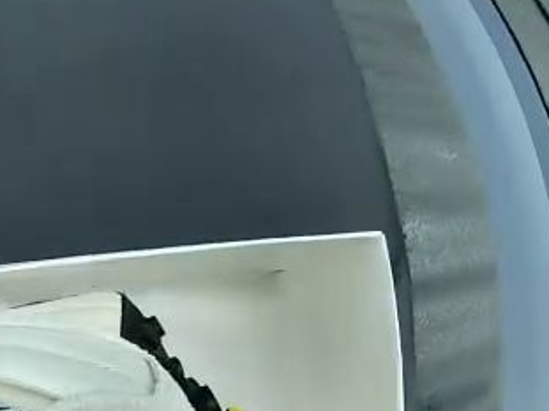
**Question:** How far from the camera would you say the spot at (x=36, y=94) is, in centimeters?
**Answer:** 26.4 cm, roughly.

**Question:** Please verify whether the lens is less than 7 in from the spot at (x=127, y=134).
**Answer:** No.

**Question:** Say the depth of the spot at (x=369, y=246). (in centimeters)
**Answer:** 14.0 cm from the camera.

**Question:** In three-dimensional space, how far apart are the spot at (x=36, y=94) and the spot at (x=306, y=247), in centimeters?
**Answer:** Estimated: 27.3 cm.

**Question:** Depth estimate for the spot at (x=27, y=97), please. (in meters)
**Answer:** I'd estimate 0.261 m.

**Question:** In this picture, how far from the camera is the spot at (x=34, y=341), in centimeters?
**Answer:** I'd say 6.9 cm.

